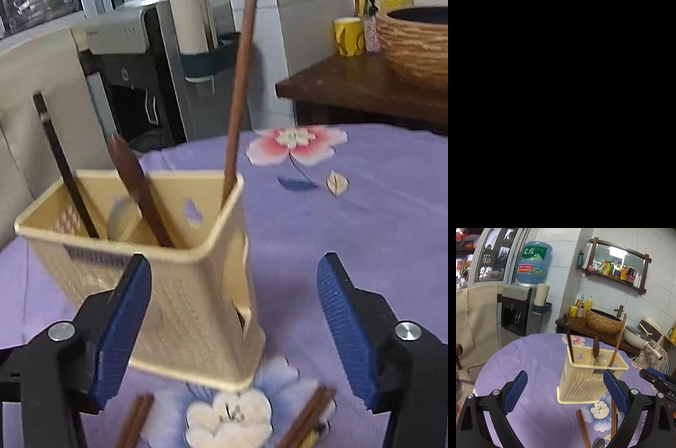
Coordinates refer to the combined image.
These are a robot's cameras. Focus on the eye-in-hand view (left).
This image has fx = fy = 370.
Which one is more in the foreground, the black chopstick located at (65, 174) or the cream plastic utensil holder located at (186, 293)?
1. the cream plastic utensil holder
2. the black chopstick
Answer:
1
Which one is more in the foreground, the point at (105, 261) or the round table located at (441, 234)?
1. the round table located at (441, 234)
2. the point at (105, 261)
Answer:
2
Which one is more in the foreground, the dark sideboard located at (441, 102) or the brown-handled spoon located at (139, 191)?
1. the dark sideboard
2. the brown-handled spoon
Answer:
2
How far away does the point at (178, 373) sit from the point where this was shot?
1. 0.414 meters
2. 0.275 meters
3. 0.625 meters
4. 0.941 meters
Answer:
2
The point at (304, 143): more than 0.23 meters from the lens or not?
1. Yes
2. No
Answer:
1
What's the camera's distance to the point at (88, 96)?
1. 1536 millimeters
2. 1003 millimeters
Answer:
2
